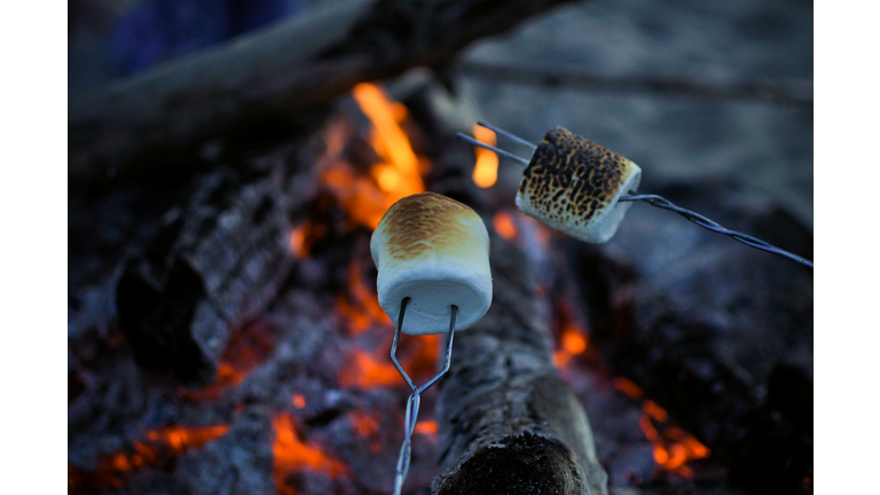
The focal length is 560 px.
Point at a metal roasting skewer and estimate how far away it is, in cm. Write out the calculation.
Pixel: (651, 201)
Opposite edges: (458, 135), (809, 262)
Span in the image = √((809 − 458)² + (262 − 135)²) = 373 px
Real span ≈ 10.7 cm
Depth = focal length × real span ÷ span in the image = 560 × 10.7 ÷ 373 = 16.1 cm
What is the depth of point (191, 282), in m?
0.25
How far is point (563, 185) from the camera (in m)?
0.17
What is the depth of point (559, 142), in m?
0.17
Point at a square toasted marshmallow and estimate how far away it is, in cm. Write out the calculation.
Pixel: (576, 186)
Opposite edges: (527, 166), (628, 207)
Span in the image = √((628 − 527)² + (207 − 166)²) = 109 px
Real span ≈ 3.3 cm
Depth = focal length × real span ÷ span in the image = 560 × 3.3 ÷ 109 = 17.0 cm
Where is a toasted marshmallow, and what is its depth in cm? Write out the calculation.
Pixel: (432, 264)
Opposite edges: (417, 194), (446, 331)
Span in the image = √((446 − 417)² + (331 − 194)²) = 140 px
Real span ≈ 3.9 cm
Depth = focal length × real span ÷ span in the image = 560 × 3.9 ÷ 140 = 15.6 cm
